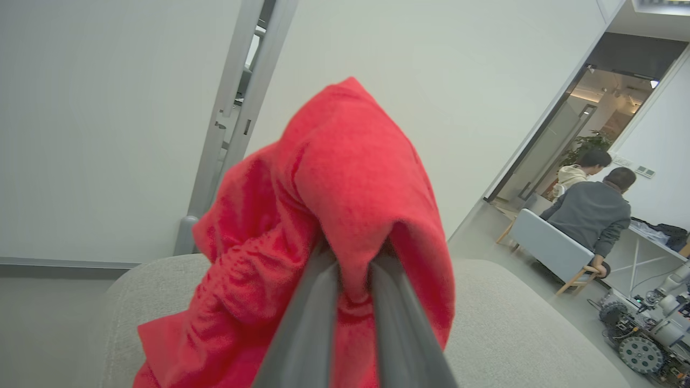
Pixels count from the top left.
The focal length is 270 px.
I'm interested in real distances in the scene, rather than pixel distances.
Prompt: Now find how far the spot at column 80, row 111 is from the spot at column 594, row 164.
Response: approximately 3434 millimeters

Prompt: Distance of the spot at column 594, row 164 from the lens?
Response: approximately 2418 millimeters

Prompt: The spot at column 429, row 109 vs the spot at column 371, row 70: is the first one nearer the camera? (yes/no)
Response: no

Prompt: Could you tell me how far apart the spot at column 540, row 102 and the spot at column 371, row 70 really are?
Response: approximately 736 millimeters

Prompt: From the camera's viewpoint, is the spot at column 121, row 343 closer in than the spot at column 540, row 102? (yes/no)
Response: yes

